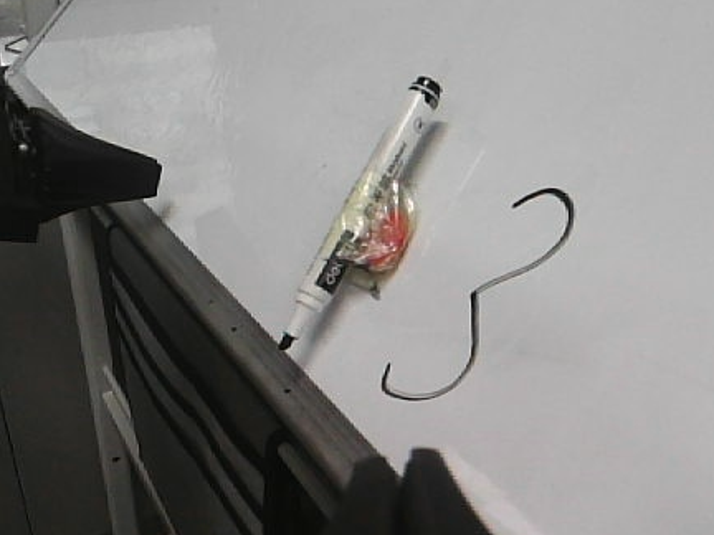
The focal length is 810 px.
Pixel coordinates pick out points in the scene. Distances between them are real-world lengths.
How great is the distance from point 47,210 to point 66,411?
0.842 metres

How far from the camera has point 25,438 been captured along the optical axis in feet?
3.857

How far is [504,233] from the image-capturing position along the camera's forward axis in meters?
0.317

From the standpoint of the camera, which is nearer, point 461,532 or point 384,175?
point 461,532

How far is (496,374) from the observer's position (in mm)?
286

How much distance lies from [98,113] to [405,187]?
40.7 cm

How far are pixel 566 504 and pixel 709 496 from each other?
0.044 meters

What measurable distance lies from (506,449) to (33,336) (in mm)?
969

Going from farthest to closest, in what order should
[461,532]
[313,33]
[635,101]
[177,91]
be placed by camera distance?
[177,91]
[313,33]
[635,101]
[461,532]

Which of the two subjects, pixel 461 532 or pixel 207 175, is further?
pixel 207 175

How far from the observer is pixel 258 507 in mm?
410

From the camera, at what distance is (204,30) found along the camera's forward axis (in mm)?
628

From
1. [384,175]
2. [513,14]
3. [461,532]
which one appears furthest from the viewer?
[513,14]

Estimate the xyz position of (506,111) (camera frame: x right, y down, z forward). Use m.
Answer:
(0.065, -0.068, 0.352)

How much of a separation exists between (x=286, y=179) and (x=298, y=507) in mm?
180

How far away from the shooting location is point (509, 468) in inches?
10.37

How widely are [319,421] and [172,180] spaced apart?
10.40 inches

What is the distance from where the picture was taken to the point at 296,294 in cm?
38.6

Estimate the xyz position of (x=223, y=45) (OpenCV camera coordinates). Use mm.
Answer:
(-94, -158, 591)

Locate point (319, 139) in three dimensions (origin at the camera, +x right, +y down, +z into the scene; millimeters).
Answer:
(-20, -69, 443)

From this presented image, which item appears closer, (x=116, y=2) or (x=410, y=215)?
(x=410, y=215)

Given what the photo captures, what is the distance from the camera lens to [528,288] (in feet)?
0.970

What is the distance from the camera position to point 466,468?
0.275 m
